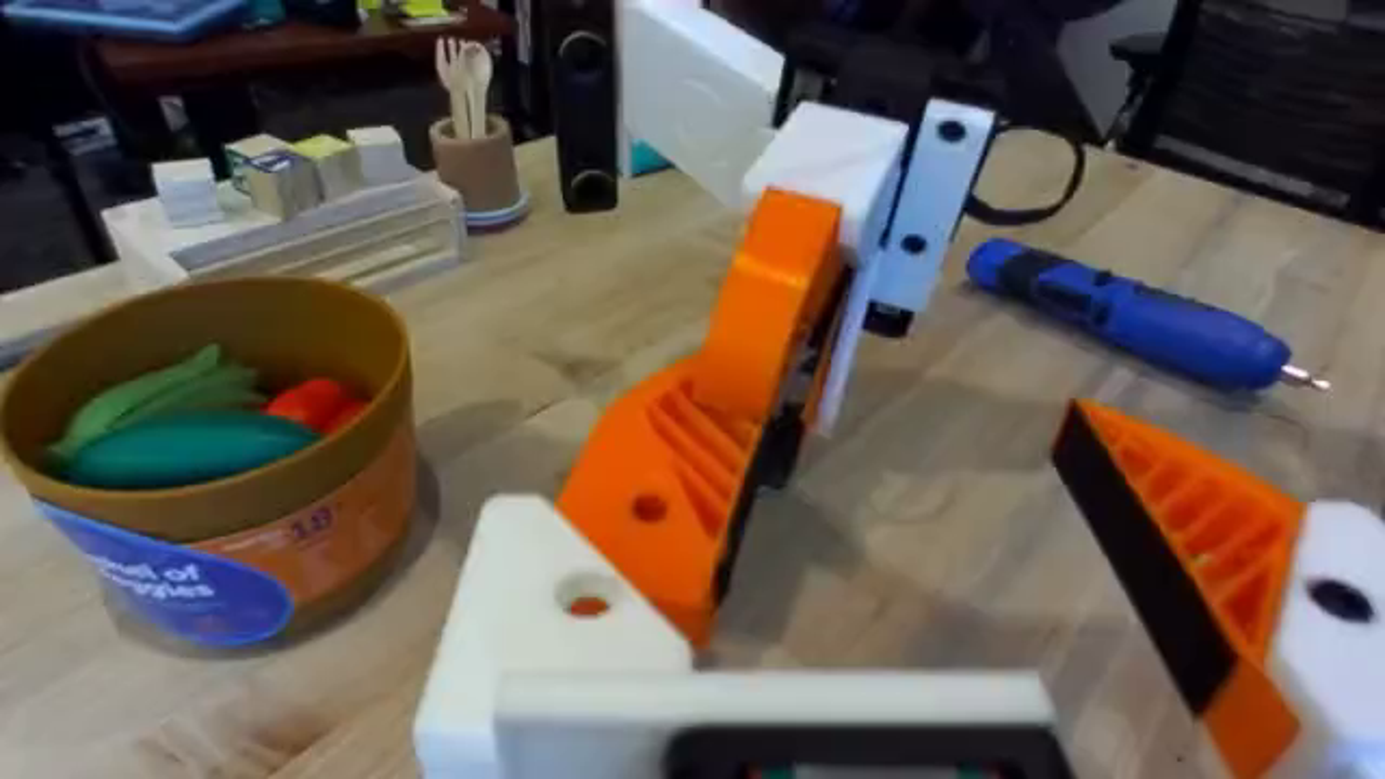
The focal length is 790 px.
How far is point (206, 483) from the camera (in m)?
0.26
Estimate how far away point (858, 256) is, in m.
0.21
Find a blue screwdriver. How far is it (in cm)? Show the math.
Position in the image: (1180, 334)
Edge pixels: (1137, 355), (1162, 290)
Span in the image = sqrt((1162 - 1137)^2 + (355 - 290)^2) = 70 px
Physical span: about 4.4 cm
Distance = focal length * physical span / span in the image = 790 * 4.4 / 70 = 49.7 cm
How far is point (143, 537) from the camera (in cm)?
25.6
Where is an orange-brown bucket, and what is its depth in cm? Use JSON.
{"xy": [243, 555], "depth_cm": 27.2}
